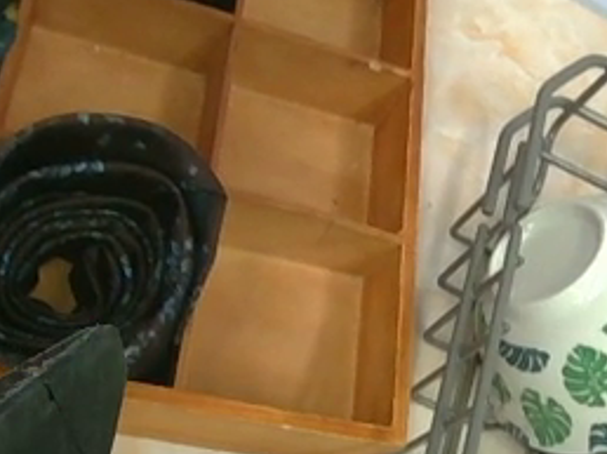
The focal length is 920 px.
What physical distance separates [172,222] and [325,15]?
7.26 inches

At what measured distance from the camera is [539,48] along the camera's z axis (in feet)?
1.72

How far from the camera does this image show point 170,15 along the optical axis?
1.311 feet

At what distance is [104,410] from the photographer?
0.482 ft

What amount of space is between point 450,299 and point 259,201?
0.387 feet

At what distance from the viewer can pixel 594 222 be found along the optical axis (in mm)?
347

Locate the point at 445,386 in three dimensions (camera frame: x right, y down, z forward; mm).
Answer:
(54, 60, 344)

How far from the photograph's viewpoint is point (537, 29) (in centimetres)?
53.0

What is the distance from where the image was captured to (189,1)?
398mm

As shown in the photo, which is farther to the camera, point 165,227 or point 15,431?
point 165,227

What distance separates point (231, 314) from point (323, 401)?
2.09 inches

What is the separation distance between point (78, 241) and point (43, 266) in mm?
27

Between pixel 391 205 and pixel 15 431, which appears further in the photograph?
pixel 391 205

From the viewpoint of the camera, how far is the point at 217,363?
378 millimetres

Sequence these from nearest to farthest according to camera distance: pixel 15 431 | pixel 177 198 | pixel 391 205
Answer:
pixel 15 431
pixel 177 198
pixel 391 205

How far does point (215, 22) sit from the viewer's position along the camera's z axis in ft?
1.31

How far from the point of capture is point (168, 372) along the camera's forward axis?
1.072 ft

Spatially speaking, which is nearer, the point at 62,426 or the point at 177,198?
the point at 62,426

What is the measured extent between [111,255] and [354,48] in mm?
187

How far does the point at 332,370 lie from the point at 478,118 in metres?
0.17

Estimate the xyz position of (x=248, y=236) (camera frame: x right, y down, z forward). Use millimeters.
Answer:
(-23, 4, 391)

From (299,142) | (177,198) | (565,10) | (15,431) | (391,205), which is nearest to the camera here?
(15,431)

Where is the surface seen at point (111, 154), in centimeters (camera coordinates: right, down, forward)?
(-6.8, -2.6, 33.6)
